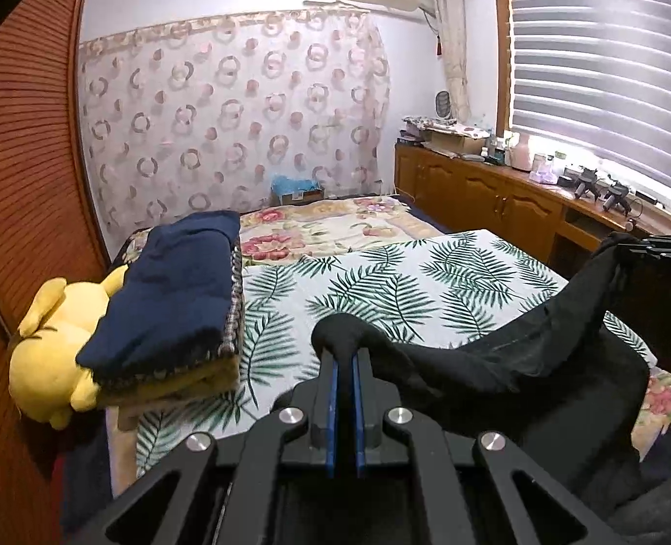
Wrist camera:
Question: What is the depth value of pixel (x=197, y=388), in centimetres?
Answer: Pixel (x=197, y=388) sits about 25.6cm away.

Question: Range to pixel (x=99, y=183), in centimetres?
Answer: It's roughly 153.6cm from the lens.

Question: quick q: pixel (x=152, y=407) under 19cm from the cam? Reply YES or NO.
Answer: NO.

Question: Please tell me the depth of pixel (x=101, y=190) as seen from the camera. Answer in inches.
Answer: The camera is 61.5in from pixel (x=101, y=190).

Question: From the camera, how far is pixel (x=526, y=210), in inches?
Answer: Looks like 51.5in.

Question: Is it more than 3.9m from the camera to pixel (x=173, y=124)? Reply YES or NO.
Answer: NO.

